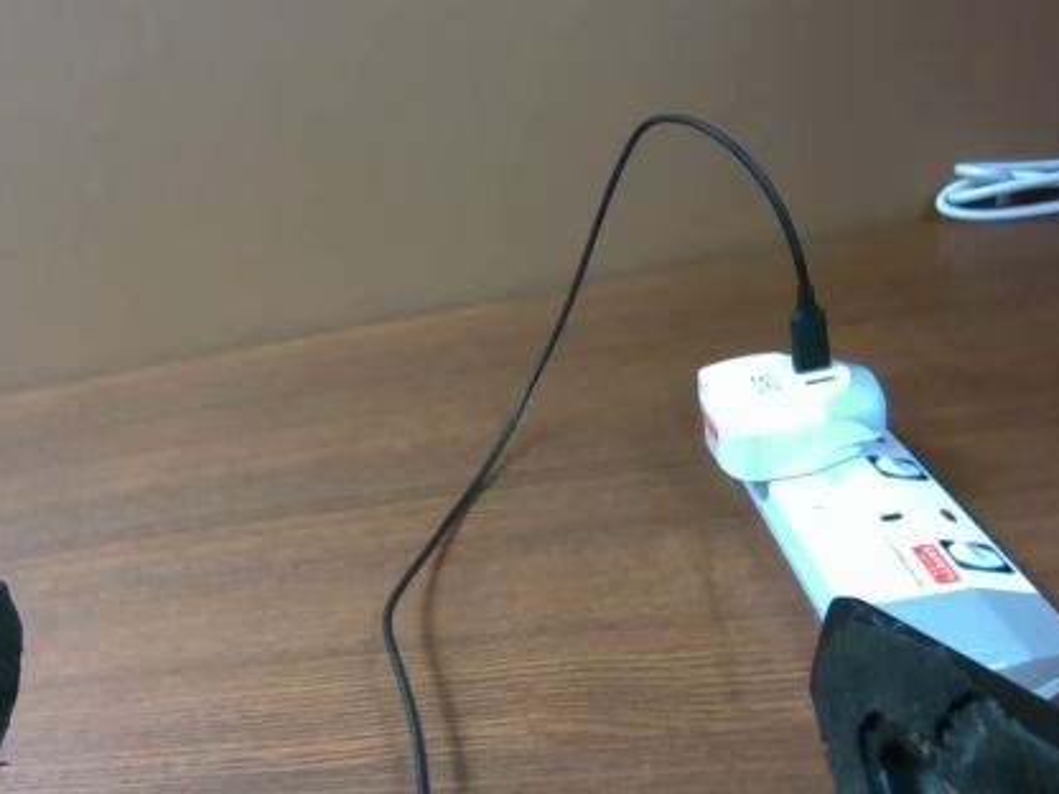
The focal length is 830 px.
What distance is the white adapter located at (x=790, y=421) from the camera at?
33.1 cm

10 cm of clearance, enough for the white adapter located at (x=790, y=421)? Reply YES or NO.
YES

